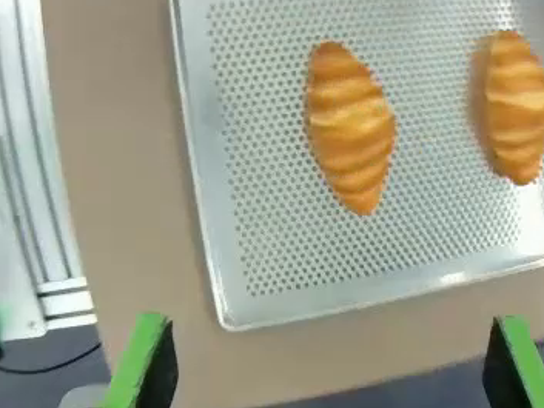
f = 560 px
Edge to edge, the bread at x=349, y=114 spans 7.1 centimetres.
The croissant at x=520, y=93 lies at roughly 46.8 centimetres from the camera.
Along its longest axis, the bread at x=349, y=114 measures 12.9 centimetres.
